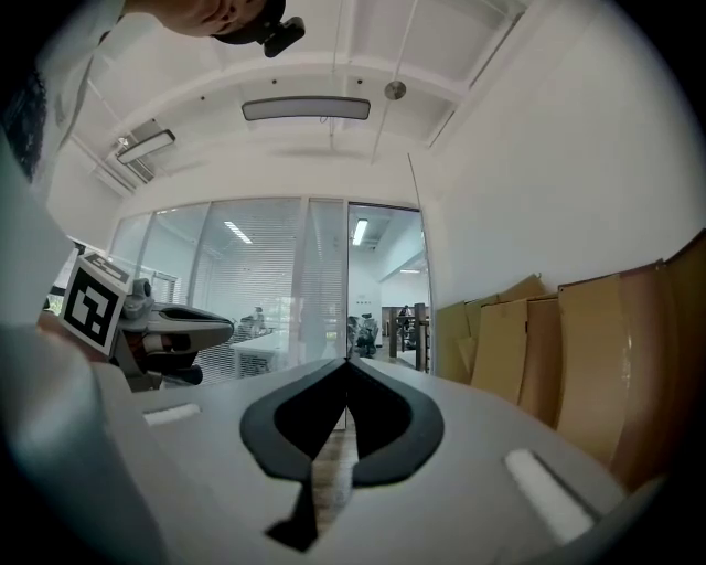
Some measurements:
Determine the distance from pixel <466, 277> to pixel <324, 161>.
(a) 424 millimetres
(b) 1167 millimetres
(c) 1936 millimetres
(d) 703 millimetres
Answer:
c
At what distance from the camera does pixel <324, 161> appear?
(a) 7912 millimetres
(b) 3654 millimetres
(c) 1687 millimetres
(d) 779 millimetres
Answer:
c
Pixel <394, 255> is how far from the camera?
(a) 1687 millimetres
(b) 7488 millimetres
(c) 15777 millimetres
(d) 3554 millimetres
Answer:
d
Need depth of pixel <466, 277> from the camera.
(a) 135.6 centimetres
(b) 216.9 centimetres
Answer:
a
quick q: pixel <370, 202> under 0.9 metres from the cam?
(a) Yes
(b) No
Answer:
b
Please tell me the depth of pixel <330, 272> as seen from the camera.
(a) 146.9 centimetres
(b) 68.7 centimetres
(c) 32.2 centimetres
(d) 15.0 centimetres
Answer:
a
